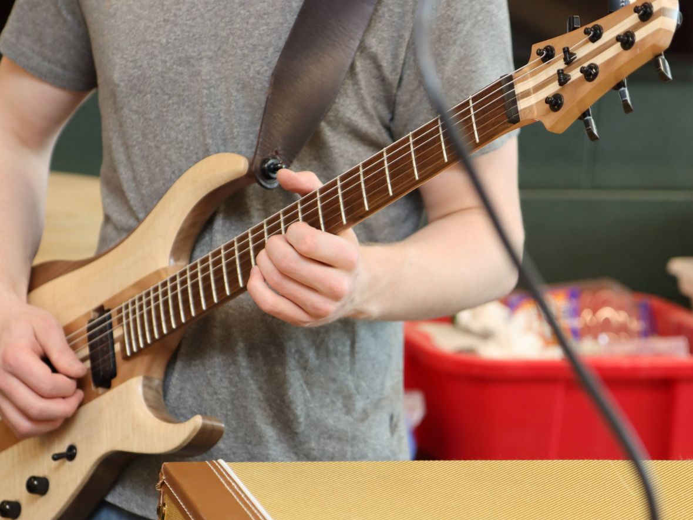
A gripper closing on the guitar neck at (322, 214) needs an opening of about 5cm.
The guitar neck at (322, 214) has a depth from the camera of 151cm.
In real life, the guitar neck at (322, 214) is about 48cm long.
